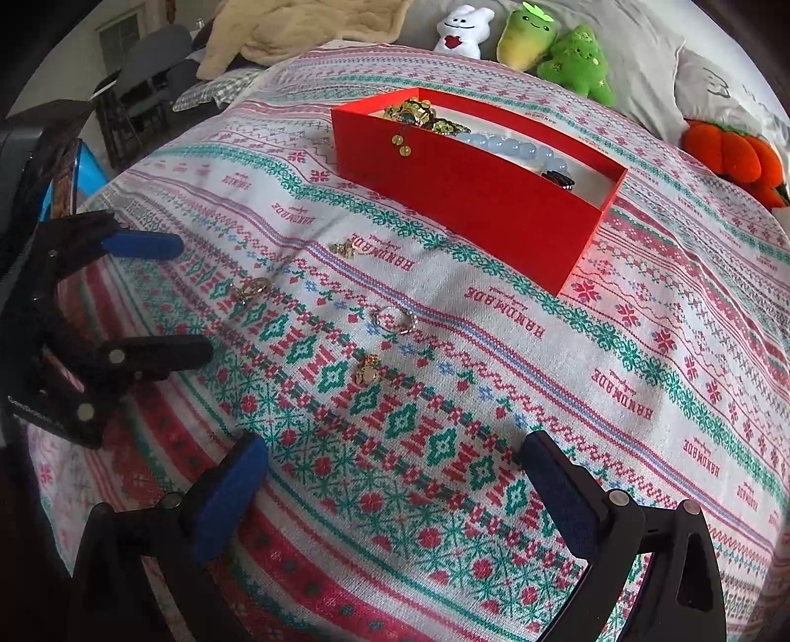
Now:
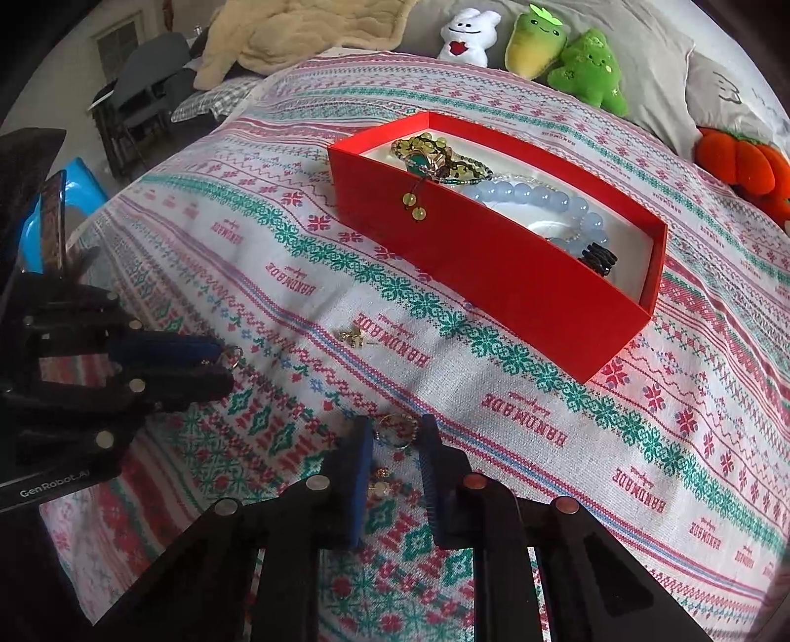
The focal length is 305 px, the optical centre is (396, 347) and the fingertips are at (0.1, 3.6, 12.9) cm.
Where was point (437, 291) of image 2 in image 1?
[421, 221]
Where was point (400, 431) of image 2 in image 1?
[388, 322]
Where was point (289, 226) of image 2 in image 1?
[293, 177]
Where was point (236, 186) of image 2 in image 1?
[246, 148]
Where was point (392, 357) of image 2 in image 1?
[380, 264]
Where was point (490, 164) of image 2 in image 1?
[469, 126]
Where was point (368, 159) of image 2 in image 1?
[363, 114]
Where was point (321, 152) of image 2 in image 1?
[322, 124]
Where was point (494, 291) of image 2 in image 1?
[470, 218]
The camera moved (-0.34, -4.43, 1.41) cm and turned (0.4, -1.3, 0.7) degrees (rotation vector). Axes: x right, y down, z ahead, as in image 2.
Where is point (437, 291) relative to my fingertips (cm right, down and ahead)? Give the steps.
In image 1: (421, 221)
Lens distortion: too large to triangulate
Estimated depth ≈ 15.2 cm
Right of the camera = (x - centre x) · depth / focal length = (437 - 396) · 15.2 / 305 = 2.0 cm
Down from the camera = (y - centre y) · depth / focal length = (291 - 347) · 15.2 / 305 = -2.8 cm
Offset = (right, down, depth) - fingertips = (2.0, -2.8, 15.2) - (0.1, 3.6, 12.9) = (1.9, -6.4, 2.3) cm
If I closed now, would that point be between the fingertips? no
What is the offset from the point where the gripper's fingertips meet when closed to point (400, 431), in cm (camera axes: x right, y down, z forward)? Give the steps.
In image 1: (388, 322)
Lens distortion: small
With the camera's turn undone = (388, 322) rotated by (-0.4, 1.3, -0.7) degrees = (395, 324)
Parallax in y = 324 - 431 = -107 px
Pixels from centre = 324 - 347 = -23 px
Depth = (focal length · move down - pixels from centre · move ahead) / parallax = (305 · (-4.43) - (-23) · 1.41) / (-107) = (-1351.15 - (-32.43)) / (-107) = -1318.72 / (-107) = 12.3 cm
Right of the camera = (x - centre x) · depth / focal length = (400 - 396) · 12.3 / 305 = 0.2 cm
Down from the camera = (y - centre y) · depth / focal length = (431 - 347) · 12.3 / 305 = 3.4 cm
Offset = (right, down, depth) - fingertips = (0.2, 3.4, 12.3) - (0.1, 3.6, 12.9) = (0.1, -0.2, -0.6) cm
If I closed now, would that point be between the fingertips? yes
